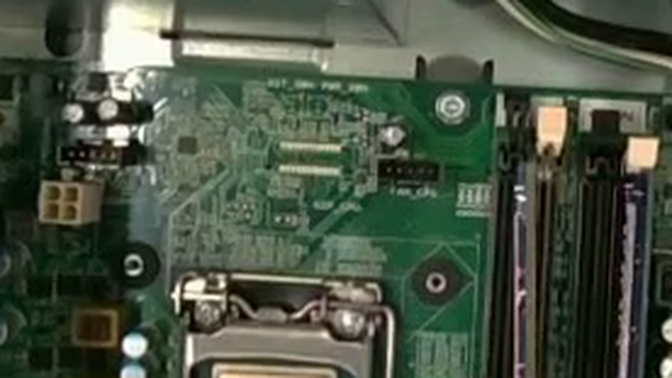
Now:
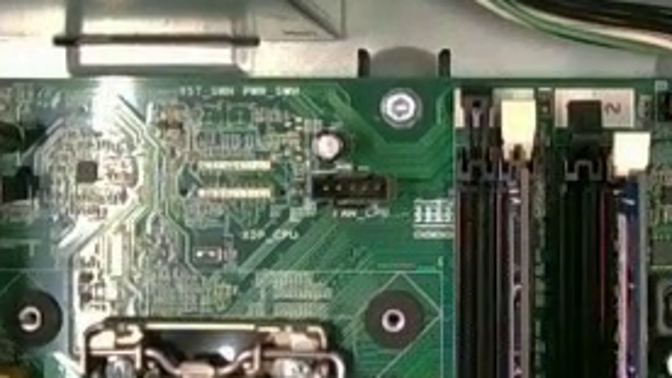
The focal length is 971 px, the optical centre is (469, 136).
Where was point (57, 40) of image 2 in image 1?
[163, 33]
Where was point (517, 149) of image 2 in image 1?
[548, 147]
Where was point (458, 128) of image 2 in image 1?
[499, 126]
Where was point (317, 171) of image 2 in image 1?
[381, 156]
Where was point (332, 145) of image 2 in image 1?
[397, 134]
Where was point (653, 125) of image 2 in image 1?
[661, 133]
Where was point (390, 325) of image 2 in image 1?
[433, 286]
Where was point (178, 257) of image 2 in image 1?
[260, 220]
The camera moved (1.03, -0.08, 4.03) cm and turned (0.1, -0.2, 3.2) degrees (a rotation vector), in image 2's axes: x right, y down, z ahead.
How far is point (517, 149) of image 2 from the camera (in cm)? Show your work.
Match in image 1: (548, 147)
Lens distortion: small
With the camera's turn undone = (548, 147) rotated by (-0.1, 0.2, -3.2) degrees = (552, 144)
Shift in x = 552 - 517 = 35 px
Pixels from centre = 552 - 469 = 83 px
Depth = (focal length * move right - pixels from centre * move ahead) / shift = (971 * 1.03 - 83 * 4.03) / 35 = (1000.13 - 334.49) / 35 = 665.64 / 35 = 19.0 cm
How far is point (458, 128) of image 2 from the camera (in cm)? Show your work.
Match in image 1: (499, 126)
Lens distortion: small
With the camera's turn undone = (499, 126) rotated by (-0.1, 0.2, -3.2) degrees = (502, 126)
Shift in x = 502 - 458 = 44 px
Pixels from centre = 502 - 469 = 33 px
Depth = (focal length * move right - pixels from centre * move ahead) / shift = (971 * 1.03 - 33 * 4.03) / 44 = (1000.13 - 132.99) / 44 = 867.14 / 44 = 19.7 cm
